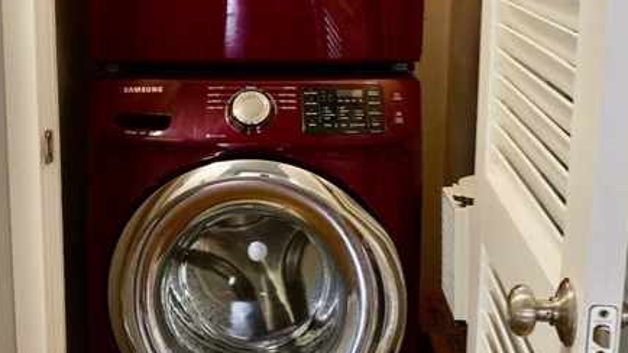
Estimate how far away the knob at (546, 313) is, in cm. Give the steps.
Endpoints: (505, 313), (576, 313)
Real size ≈ 7.2 cm
Apparent size = 576 - 505 = 71 px
Focal length ≈ 990 px
Distance = focal length * real size / apparent size = 990 * 7.2 / 71 = 100.4 cm
